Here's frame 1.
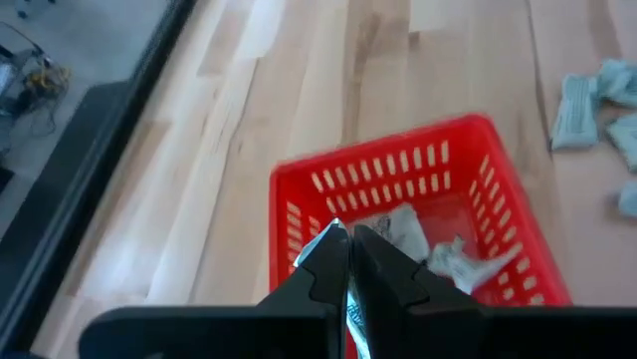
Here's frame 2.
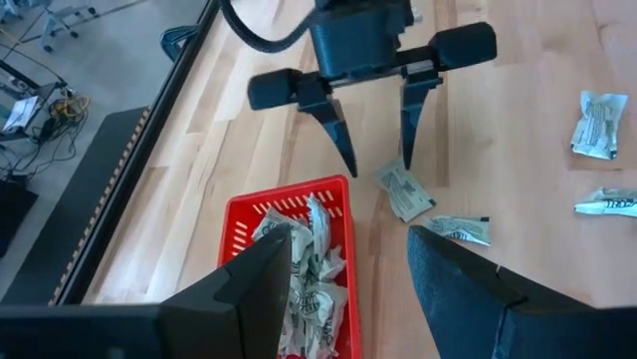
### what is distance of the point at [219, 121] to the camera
approximately 44.3 cm

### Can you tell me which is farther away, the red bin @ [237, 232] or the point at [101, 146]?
the point at [101, 146]

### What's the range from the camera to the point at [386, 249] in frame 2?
approximately 27.3 cm

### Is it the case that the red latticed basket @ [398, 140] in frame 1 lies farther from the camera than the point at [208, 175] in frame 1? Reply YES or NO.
NO

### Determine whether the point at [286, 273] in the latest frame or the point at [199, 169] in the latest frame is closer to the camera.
the point at [286, 273] in the latest frame

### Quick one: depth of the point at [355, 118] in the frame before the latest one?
approximately 24.5 cm

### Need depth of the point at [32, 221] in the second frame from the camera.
approximately 203.9 cm

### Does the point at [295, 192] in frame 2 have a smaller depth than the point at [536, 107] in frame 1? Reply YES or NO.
NO

